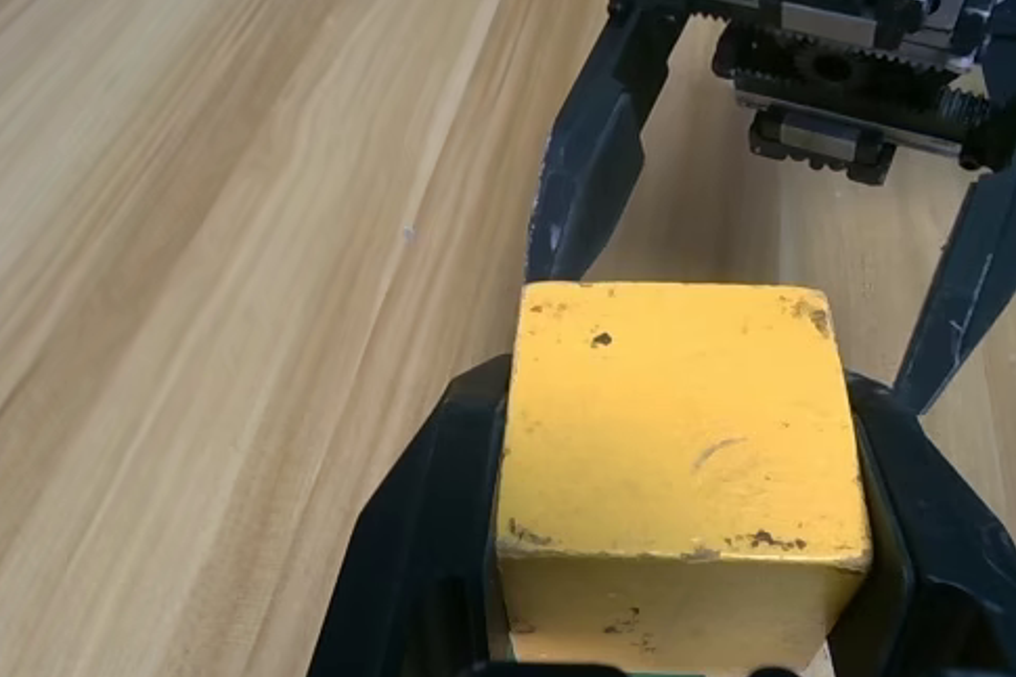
Please report the distance between the lens and the yellow block.
3.5 inches.
How wide is the yellow block, so I know how far to open the claw?
1.6 inches.
